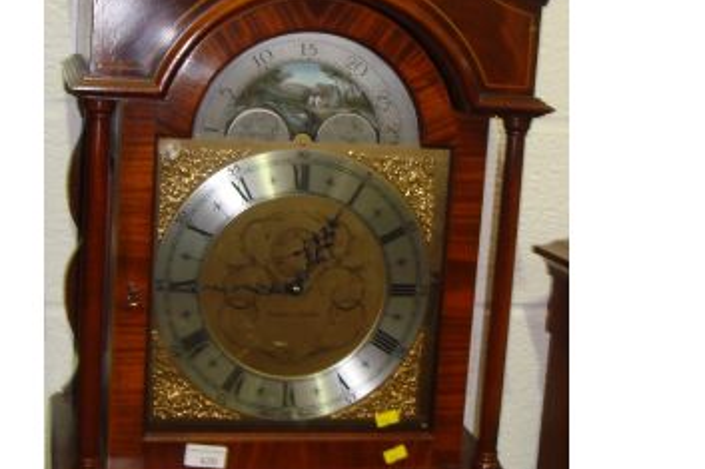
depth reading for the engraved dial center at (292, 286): 1.64 m
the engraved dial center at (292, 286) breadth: 0.18 m
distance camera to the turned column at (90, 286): 1.59 m
